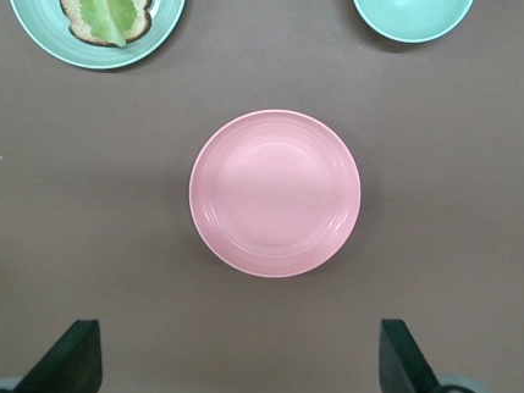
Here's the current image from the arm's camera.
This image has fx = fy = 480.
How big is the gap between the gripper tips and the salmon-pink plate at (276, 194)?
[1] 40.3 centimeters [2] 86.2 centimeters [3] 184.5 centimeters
1
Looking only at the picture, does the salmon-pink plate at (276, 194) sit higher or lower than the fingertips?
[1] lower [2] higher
2
